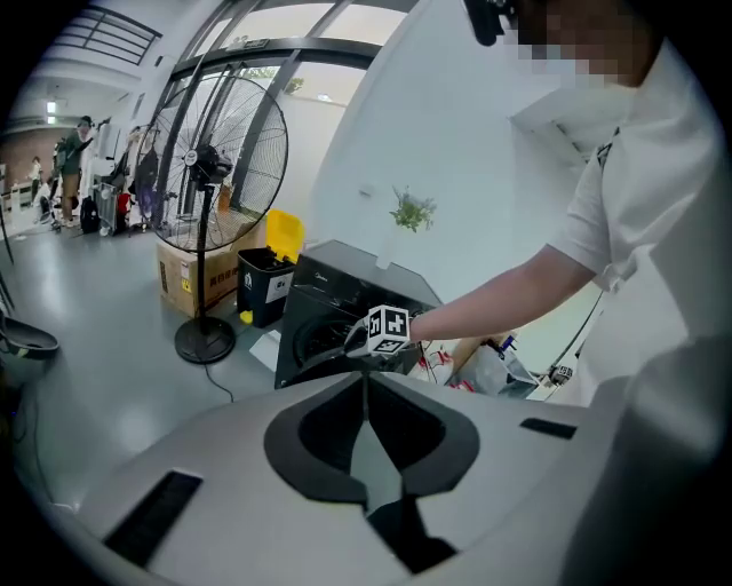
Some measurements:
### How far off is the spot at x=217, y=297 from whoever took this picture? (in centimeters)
roughly 113.4cm

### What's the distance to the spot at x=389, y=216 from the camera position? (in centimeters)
roughly 114.4cm

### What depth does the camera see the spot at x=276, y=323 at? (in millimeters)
roughly 1312mm

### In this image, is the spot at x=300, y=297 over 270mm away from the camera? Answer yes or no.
yes

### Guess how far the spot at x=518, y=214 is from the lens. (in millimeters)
roughly 1014mm

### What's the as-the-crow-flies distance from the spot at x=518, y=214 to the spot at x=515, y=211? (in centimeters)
roughly 4.5cm

